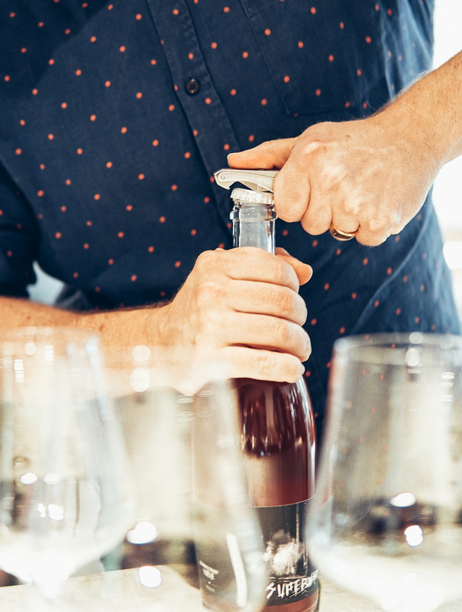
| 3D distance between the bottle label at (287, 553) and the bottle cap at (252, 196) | 0.258 m. |
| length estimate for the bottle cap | 0.032 m. |
